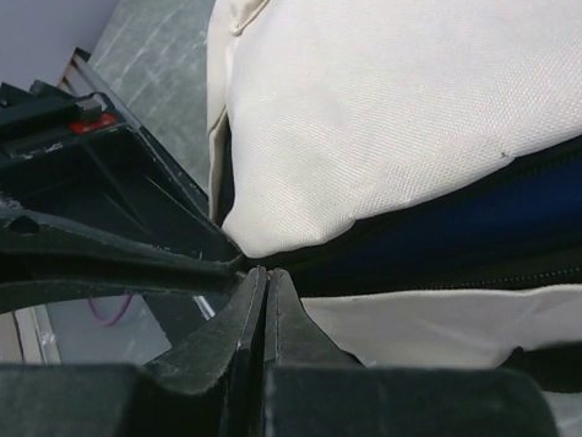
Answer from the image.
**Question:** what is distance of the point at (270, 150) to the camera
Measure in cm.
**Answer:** ~18.9 cm

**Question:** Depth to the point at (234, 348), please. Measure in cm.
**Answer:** ~8.4 cm

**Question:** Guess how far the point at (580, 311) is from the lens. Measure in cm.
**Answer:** ~17.5 cm

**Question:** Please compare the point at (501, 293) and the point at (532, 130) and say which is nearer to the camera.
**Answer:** the point at (532, 130)

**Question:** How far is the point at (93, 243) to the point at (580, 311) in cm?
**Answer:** ~18.0 cm

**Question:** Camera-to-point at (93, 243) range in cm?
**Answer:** ~17.7 cm

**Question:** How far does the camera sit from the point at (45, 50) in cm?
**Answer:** ~70.7 cm

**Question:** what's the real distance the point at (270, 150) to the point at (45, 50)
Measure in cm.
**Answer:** ~66.6 cm

